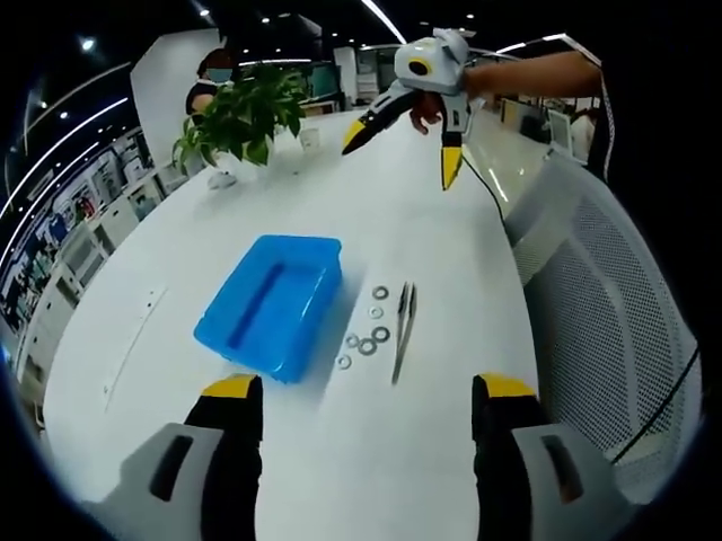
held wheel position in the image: No held wheel in view.
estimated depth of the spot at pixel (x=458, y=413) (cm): 17.5
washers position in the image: (x=376, y=335)
